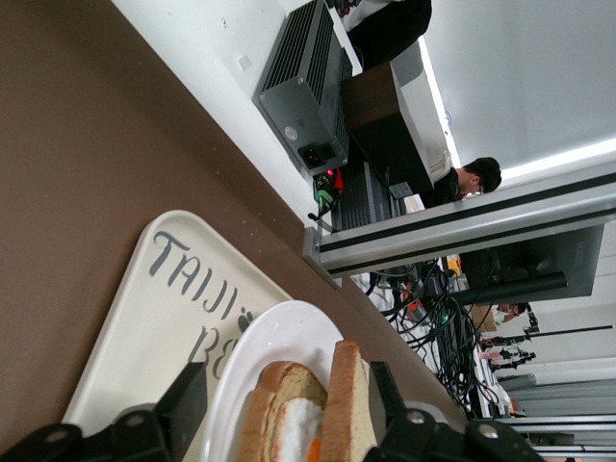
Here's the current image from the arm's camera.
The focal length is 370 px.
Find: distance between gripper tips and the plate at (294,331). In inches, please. 4.9 inches.
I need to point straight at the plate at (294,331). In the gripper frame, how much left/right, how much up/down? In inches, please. Left 0.1 inches / down 0.9 inches.
